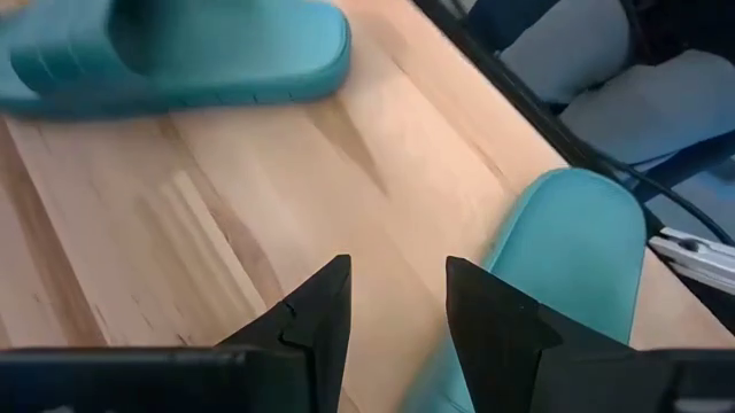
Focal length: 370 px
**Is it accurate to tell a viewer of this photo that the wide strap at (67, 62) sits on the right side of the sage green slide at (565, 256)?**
No.

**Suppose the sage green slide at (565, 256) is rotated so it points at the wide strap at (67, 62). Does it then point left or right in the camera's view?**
Left.

